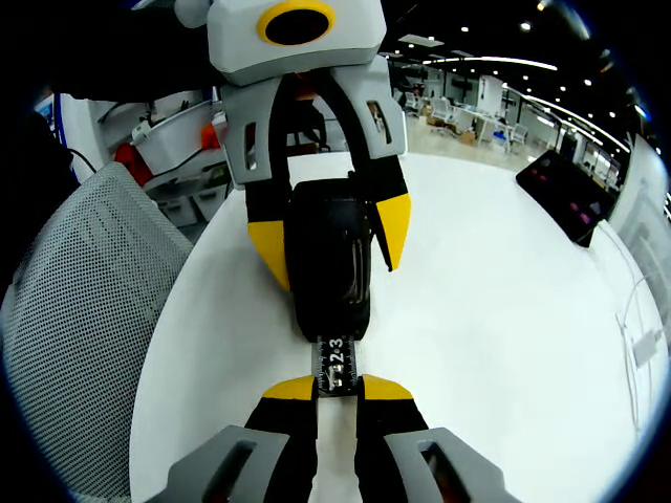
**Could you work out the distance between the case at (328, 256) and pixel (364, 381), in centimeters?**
about 6.6 centimeters

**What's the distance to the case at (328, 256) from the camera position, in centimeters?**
about 11.5 centimeters

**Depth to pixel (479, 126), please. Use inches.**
about 107.3 inches

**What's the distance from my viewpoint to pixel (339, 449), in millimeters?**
about 95 millimeters

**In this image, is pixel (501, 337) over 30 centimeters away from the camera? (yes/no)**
no

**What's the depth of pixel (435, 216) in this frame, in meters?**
about 0.231 meters

